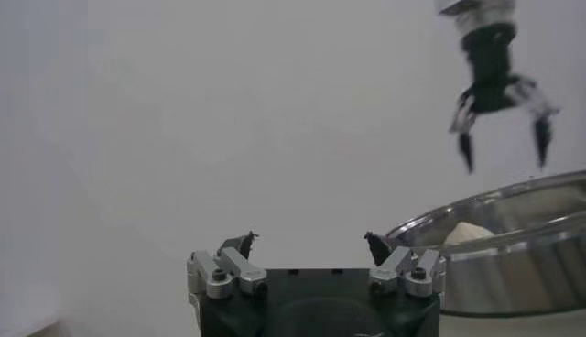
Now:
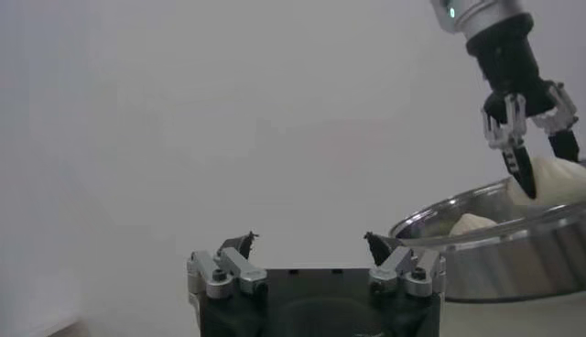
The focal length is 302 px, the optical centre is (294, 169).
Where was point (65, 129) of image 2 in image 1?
[54, 123]
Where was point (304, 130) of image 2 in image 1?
[299, 132]
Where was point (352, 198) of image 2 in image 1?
[347, 202]
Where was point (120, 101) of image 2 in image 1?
[112, 95]
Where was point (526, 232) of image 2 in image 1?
[525, 244]
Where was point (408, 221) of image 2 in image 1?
[403, 228]
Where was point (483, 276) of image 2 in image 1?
[479, 289]
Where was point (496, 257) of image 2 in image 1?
[493, 270]
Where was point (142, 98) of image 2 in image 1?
[135, 93]
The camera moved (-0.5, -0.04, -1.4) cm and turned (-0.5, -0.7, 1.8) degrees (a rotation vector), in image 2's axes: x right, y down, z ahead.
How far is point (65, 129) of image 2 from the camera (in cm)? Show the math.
In image 1: (54, 123)
Lens distortion: small
Without the rotation = (54, 123) rotated by (0.5, 0.7, -1.8) degrees = (58, 128)
Disparity in x = 58 - 65 = -7 px, too small to triangulate
Depth ≈ 67.1 cm
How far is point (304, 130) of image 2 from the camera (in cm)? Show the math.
In image 1: (299, 132)
Lens distortion: small
Without the rotation = (299, 132) rotated by (0.5, 0.7, -1.8) degrees = (301, 129)
Disparity in x = 301 - 304 = -3 px, too small to triangulate
Depth ≈ 69.7 cm
